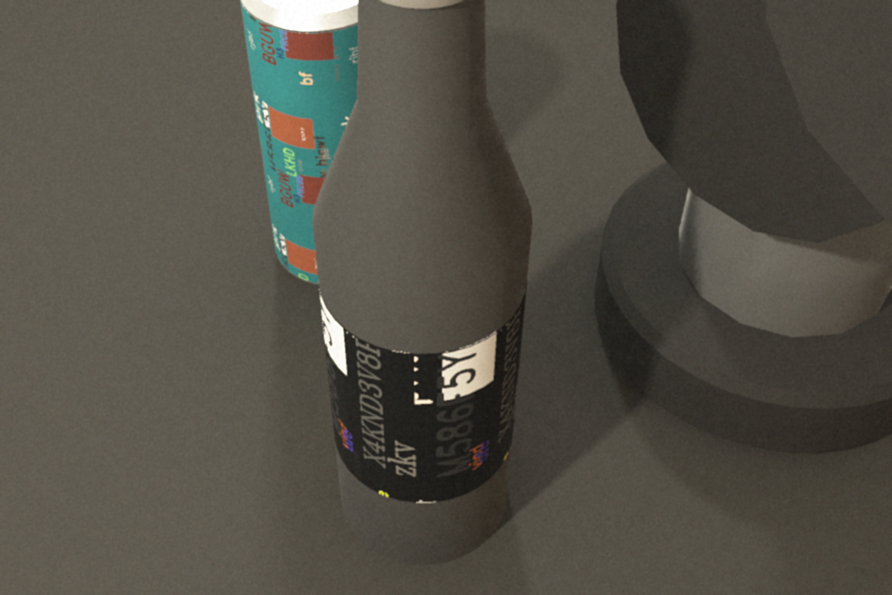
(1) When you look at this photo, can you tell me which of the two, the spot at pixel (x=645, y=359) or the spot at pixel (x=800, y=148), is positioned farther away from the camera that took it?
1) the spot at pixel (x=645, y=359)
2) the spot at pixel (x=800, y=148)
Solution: 1)
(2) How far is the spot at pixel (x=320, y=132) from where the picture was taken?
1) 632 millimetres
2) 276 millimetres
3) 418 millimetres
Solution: 3)
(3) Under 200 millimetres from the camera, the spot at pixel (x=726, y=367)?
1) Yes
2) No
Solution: 2)
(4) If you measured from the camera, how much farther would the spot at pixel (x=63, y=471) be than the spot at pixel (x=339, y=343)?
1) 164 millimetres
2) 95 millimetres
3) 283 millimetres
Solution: 2)
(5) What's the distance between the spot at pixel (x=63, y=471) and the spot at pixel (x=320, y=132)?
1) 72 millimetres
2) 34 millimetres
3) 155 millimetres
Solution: 3)
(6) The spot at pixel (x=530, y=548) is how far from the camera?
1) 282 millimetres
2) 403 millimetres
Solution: 2)
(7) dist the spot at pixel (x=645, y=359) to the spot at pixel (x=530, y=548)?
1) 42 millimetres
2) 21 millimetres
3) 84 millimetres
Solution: 3)
